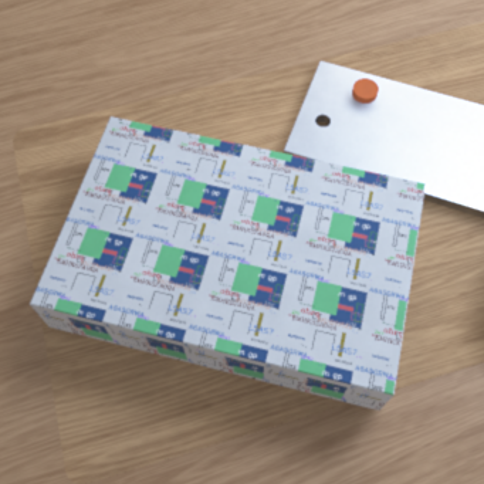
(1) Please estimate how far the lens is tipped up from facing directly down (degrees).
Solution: 26 deg
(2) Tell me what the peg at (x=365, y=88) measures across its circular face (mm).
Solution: 22 mm
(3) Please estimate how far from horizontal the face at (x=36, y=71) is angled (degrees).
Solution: 0 deg
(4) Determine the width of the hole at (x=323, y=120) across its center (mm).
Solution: 13 mm
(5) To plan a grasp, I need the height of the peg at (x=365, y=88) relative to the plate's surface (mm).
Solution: 7 mm
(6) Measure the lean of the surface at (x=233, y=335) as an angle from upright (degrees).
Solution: 90 deg
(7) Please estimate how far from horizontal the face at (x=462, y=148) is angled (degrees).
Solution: 0 deg
